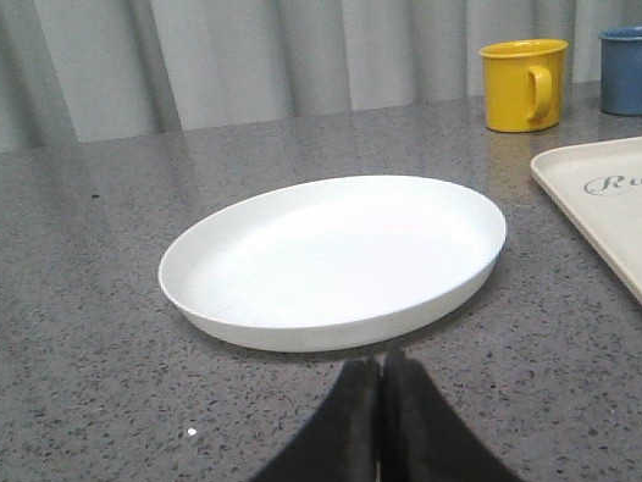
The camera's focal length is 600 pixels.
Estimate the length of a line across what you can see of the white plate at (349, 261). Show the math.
Real size ≈ 16.9 cm
Opposite edges: (161, 287), (503, 241)
Size in pixels = √((503 - 161)² + (287 - 241)²) = 345 px
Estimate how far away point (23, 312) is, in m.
0.327
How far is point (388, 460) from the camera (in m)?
0.100
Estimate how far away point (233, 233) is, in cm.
37.4
